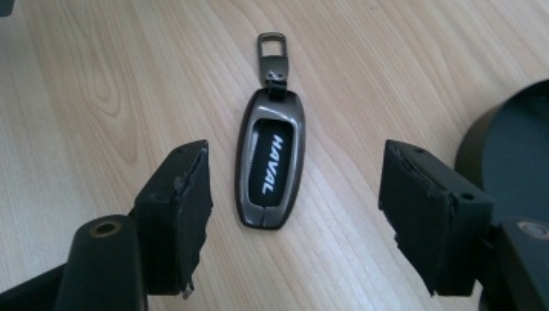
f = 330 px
the surface at (x=505, y=72) vs the surface at (x=499, y=247) closest	the surface at (x=499, y=247)
lens-to-surface at (x=534, y=204) distance	220 mm
the surface at (x=22, y=130) distance to camera	216 mm
depth of the surface at (x=235, y=65)	238 mm
the surface at (x=91, y=104) distance from viewpoint	224 mm
depth of the surface at (x=75, y=28)	241 mm
the surface at (x=235, y=65) ↔ the surface at (x=505, y=72) distance	201 mm
